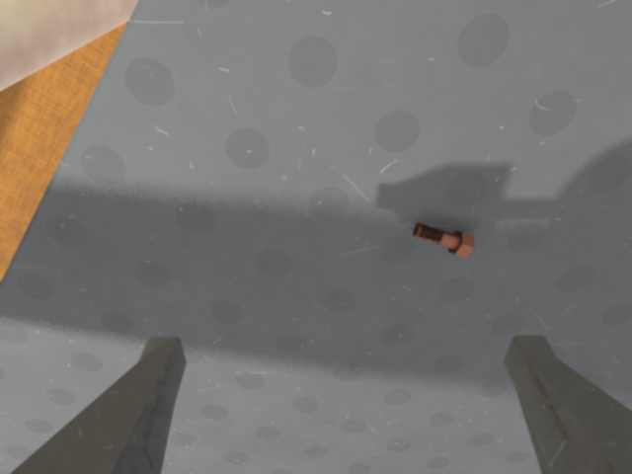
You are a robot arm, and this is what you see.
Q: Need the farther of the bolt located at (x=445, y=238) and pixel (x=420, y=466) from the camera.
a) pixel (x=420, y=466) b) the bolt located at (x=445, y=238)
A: a)
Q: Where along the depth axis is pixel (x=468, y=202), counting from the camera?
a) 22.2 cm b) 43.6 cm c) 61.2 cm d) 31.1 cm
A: a)
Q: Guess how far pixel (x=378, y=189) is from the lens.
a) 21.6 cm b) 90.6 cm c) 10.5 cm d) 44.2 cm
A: a)
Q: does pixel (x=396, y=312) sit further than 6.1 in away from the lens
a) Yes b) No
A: a)
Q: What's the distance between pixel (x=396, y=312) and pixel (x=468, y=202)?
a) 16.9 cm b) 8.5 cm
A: b)
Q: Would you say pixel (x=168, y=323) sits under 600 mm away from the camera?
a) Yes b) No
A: a)
